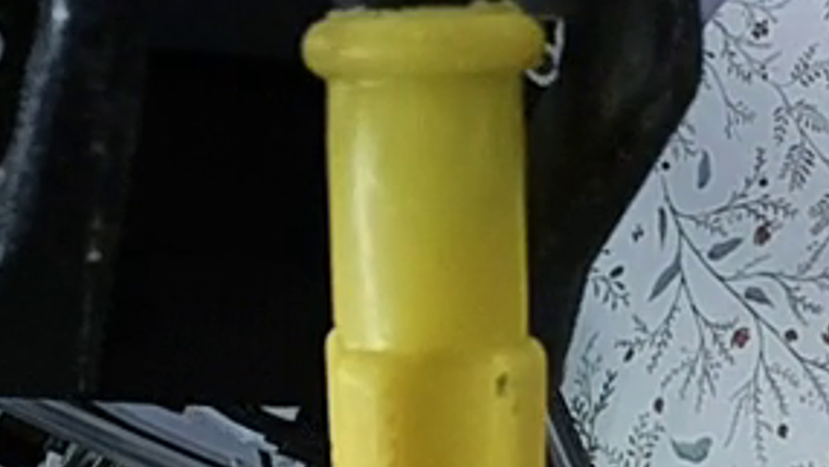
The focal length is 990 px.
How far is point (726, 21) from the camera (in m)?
0.603
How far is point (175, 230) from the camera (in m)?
0.131
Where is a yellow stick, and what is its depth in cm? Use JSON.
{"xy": [433, 361], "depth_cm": 7.1}
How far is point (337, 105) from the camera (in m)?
0.075
